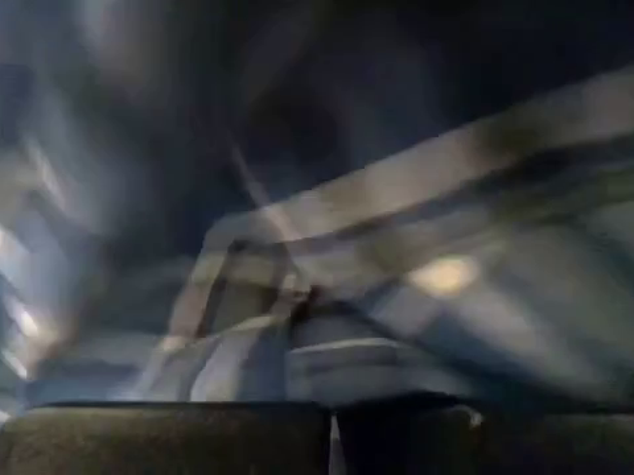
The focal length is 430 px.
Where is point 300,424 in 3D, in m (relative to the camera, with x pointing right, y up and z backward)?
(-0.001, -0.015, -0.034)

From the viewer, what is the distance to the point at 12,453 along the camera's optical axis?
34mm

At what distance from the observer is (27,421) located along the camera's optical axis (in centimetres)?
3.2

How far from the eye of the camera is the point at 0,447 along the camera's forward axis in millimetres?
34

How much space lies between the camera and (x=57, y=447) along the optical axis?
0.109 ft

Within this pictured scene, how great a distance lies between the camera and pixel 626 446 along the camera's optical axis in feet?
0.121

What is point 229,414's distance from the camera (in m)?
0.034

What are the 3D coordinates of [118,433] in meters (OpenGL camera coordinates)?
(-0.016, -0.016, -0.033)

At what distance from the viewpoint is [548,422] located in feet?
0.119

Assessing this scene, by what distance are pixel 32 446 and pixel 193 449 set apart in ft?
0.043

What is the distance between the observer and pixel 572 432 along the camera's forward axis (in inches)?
1.43

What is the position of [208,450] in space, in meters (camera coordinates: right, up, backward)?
(-0.009, -0.018, -0.034)

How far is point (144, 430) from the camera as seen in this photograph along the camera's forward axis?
34 mm
